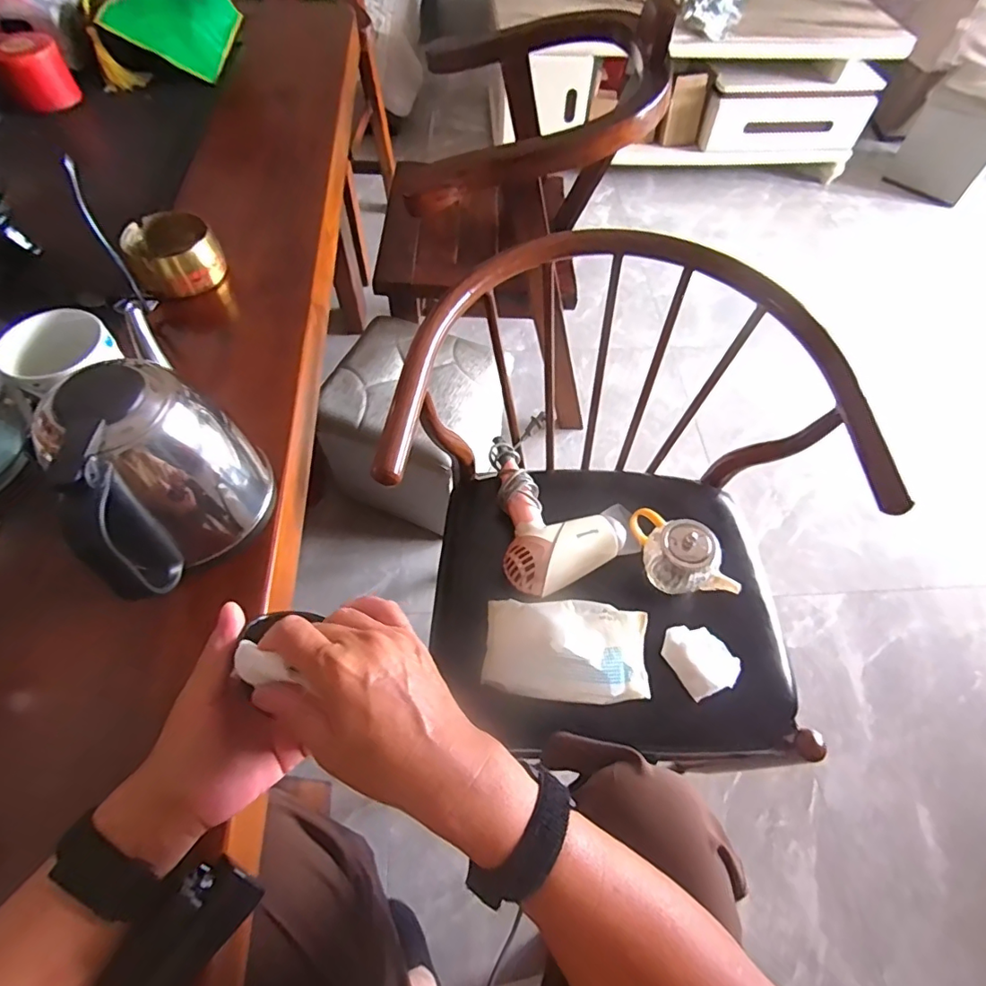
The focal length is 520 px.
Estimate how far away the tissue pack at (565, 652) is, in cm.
59.1
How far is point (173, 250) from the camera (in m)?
0.573
